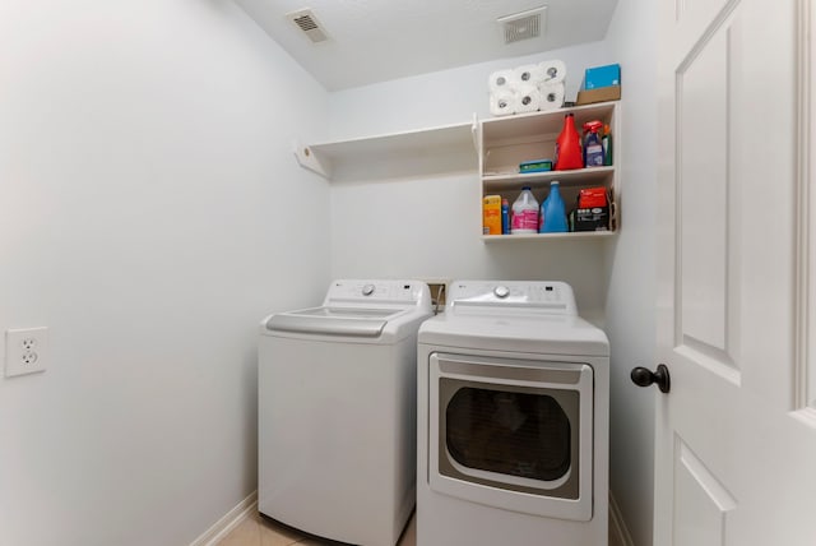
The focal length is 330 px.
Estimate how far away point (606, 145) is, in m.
1.611
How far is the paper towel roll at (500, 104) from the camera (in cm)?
173.6
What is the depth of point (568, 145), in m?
1.632
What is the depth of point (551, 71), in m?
1.685
